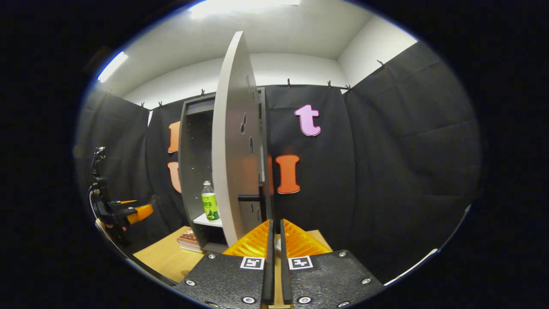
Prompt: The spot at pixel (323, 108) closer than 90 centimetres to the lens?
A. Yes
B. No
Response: B

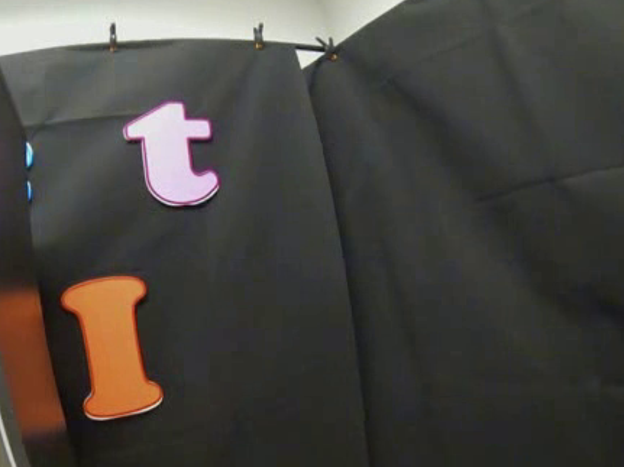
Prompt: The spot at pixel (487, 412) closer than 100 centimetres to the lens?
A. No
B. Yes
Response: B

